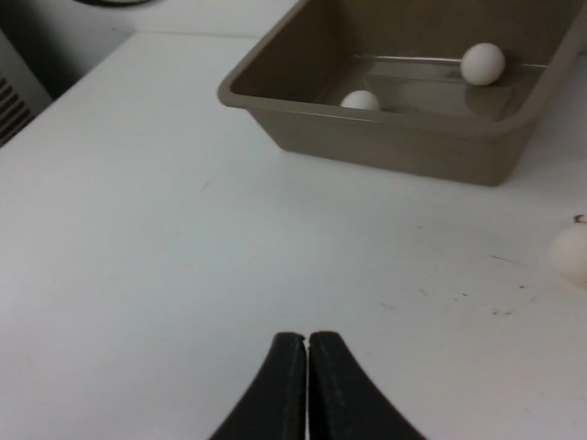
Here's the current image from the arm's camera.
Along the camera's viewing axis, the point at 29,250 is 62 centimetres out.
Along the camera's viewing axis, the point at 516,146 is 42 centimetres out.
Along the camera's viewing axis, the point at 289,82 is 61 centimetres out.
